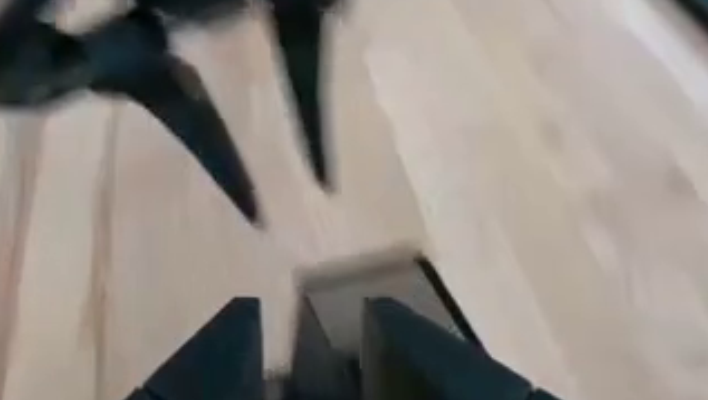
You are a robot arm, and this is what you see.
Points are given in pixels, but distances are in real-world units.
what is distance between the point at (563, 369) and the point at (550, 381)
0.011 meters
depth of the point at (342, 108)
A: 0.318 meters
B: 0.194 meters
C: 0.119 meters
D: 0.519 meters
D
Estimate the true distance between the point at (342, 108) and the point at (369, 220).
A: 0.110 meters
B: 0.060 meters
A
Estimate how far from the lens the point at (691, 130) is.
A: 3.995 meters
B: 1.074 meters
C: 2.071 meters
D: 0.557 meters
D
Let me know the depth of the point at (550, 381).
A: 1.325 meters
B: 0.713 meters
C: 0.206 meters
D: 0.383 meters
D
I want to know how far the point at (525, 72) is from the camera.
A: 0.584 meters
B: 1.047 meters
A
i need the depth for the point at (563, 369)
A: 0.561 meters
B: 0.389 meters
B
